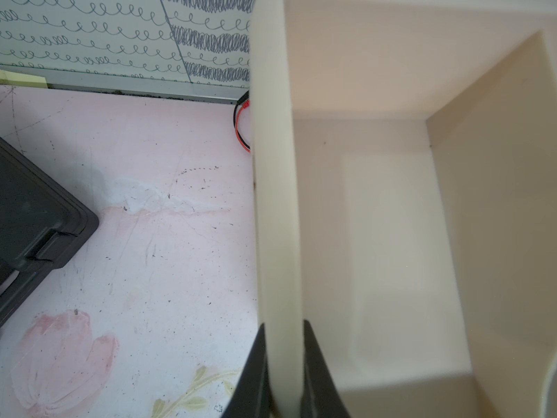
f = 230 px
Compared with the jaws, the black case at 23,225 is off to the left.
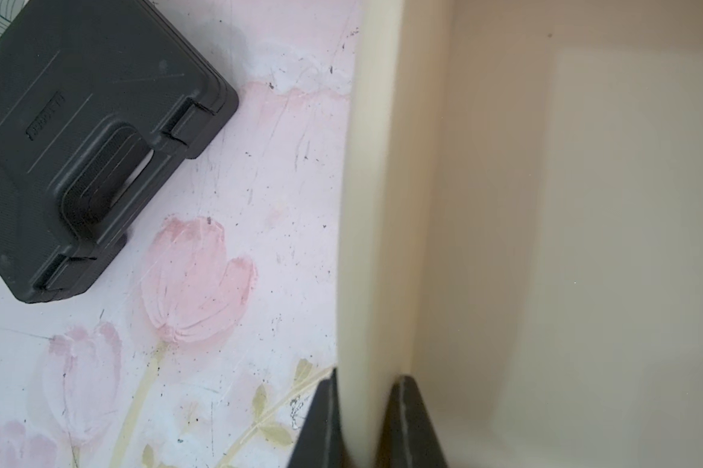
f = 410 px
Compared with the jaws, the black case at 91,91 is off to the left.
